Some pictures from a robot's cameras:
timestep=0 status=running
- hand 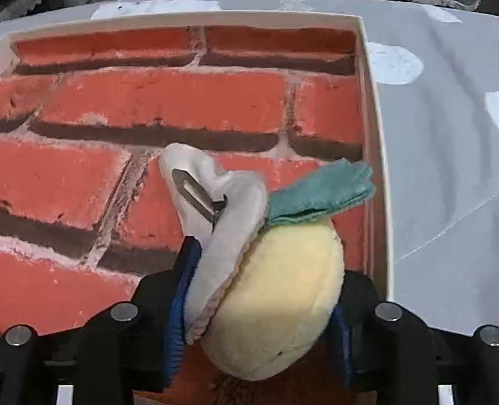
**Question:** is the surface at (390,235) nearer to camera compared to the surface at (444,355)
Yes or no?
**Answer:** no

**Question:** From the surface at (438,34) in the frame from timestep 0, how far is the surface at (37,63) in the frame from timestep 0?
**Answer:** 36.8 cm

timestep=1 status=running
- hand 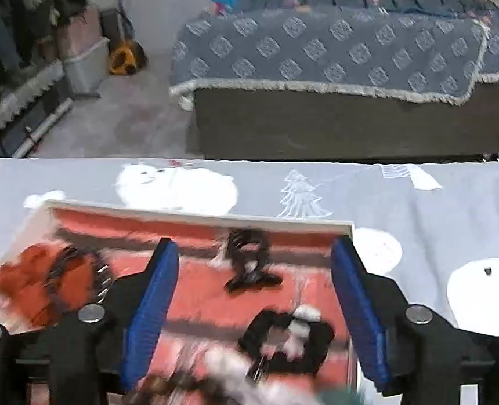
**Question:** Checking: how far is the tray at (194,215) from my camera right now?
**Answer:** 33.2 cm

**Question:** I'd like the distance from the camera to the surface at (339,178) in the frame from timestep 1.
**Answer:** 40.6 cm

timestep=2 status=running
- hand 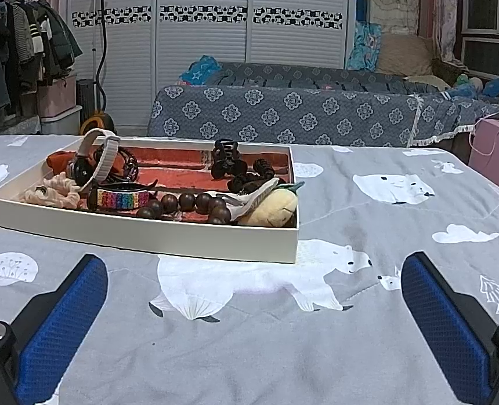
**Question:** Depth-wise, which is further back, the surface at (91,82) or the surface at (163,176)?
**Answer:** the surface at (91,82)

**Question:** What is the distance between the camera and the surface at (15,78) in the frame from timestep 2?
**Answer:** 182.8 cm

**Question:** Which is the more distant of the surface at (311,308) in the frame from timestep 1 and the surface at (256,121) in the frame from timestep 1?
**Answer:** the surface at (256,121) in the frame from timestep 1

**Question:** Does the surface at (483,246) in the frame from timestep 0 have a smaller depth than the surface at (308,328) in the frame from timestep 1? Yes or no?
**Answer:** yes

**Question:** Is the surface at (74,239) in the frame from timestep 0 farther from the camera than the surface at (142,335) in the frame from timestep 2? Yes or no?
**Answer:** no

